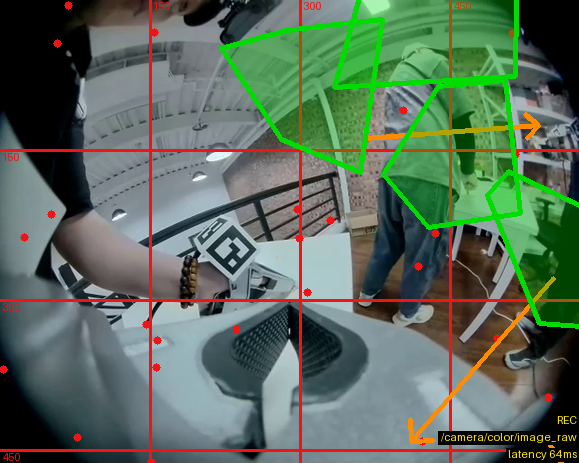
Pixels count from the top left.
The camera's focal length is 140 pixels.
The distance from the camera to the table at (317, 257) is 0.39 m.
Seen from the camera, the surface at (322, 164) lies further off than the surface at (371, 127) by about 0.83 m.
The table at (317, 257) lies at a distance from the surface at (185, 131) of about 3.99 m.
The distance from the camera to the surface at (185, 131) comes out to 2.26 m.
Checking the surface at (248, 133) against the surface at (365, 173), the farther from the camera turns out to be the surface at (248, 133).
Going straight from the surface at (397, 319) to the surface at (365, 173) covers 1.95 m.
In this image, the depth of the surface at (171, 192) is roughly 4.17 m.
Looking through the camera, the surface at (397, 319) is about 0.72 m away.
